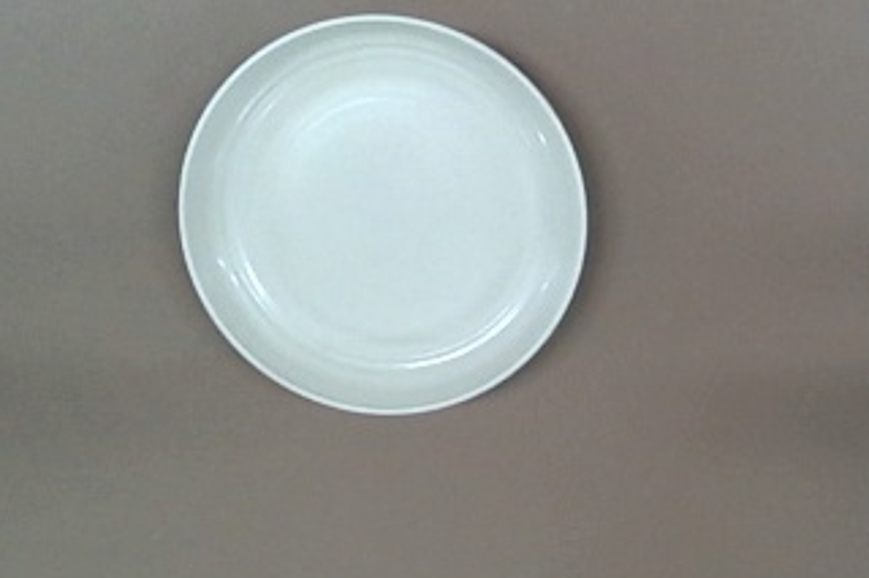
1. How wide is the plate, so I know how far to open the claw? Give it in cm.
That'd be about 19.9 centimetres.
